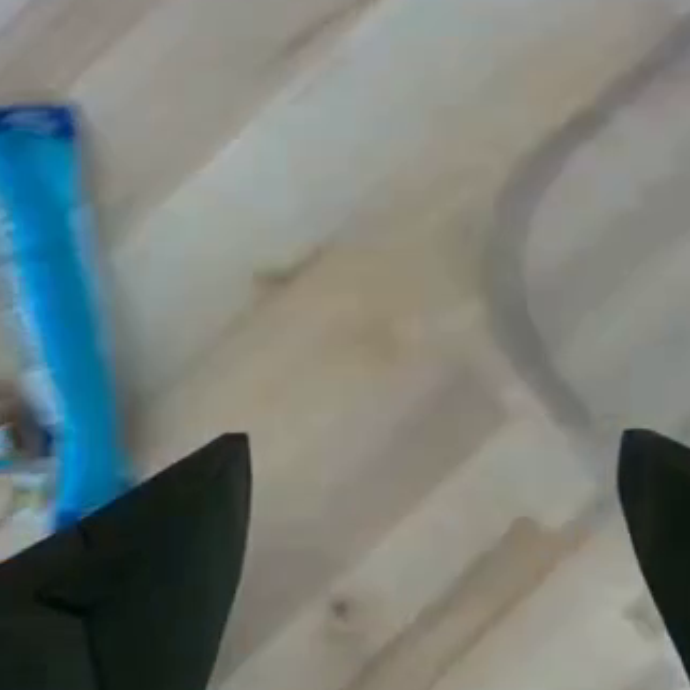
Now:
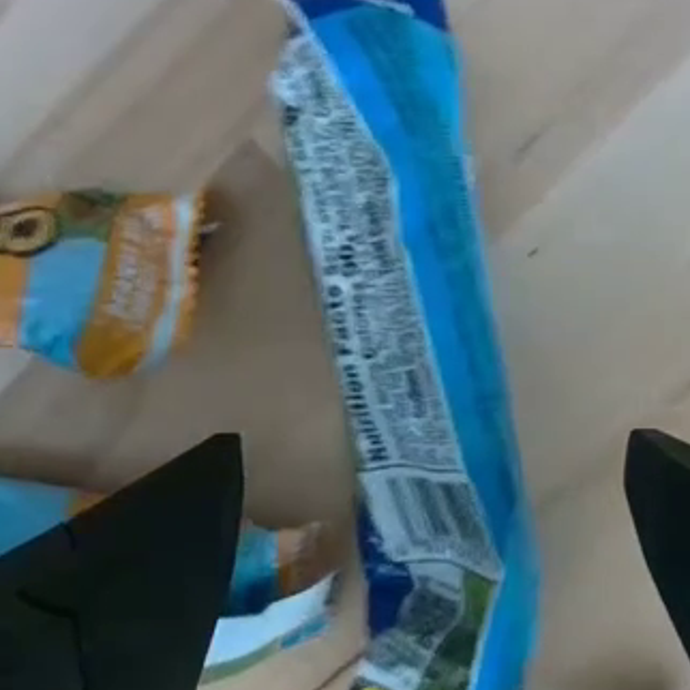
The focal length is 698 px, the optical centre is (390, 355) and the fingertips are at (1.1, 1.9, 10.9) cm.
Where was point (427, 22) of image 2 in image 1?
[54, 139]
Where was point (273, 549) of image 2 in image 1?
out of view
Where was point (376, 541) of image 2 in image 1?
[40, 411]
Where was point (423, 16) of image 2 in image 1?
[57, 134]
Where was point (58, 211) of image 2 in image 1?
out of view
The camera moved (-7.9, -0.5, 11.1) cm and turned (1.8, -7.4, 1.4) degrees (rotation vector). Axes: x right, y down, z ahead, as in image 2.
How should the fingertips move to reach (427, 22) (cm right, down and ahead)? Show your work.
In image 1: (54, 139)
Lens distortion: small
Corrected for the turn = (54, 139) rotated by (-1.8, 7.4, -1.4) degrees = (157, 180)
Disparity in x = 157 - 427 = -270 px
Pixels from centre = 157 - 390 = -233 px
Depth = (focal length * move right - pixels from centre * move ahead) / disparity = (698 * (-7.9) - (-233) * 11.1) / (-270) = (-5514.2 - (-2586.3)) / (-270) = -2927.9 / (-270) = 10.8 cm
Right of the camera = (x - centre x) * depth / focal length = (427 - 390) * 10.8 / 698 = 0.6 cm
Down from the camera = (y - centre y) * depth / focal length = (22 - 355) * 10.8 / 698 = -5.2 cm
Offset = (right, down, depth) - fingertips = (0.6, -5.2, 10.8) - (1.1, 1.9, 10.9) = (-0.5, -7.1, -0.1) cm
Between the fingers? no
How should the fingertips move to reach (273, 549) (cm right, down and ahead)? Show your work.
In image 1: out of view, so can't triangulate
Depth by eye ~ 12.1 cm
Right of the camera = (x - centre x) * depth / focal length = (273 - 390) * 12.1 / 698 = -2.0 cm
Down from the camera = (y - centre y) * depth / focal length = (549 - 355) * 12.1 / 698 = 3.4 cm
Offset = (right, down, depth) - fingertips = (-2.0, 3.4, 12.1) - (1.1, 1.9, 10.9) = (-3.1, 1.5, 1.2) cm
Between the fingers? no
